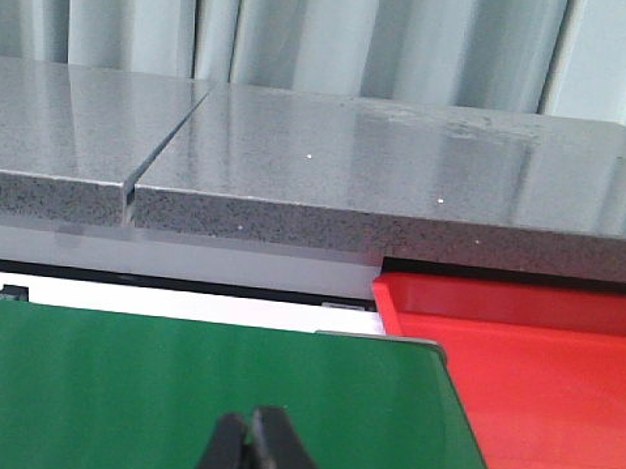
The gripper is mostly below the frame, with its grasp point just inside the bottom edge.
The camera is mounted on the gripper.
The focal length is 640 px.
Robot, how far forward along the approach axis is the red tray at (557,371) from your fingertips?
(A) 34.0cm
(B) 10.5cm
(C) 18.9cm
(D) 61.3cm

(A) 34.0cm

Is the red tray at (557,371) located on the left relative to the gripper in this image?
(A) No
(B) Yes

(A) No

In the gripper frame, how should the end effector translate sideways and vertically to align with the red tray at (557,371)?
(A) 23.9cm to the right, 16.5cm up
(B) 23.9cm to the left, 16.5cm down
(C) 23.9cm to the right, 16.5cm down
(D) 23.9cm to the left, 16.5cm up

(C) 23.9cm to the right, 16.5cm down

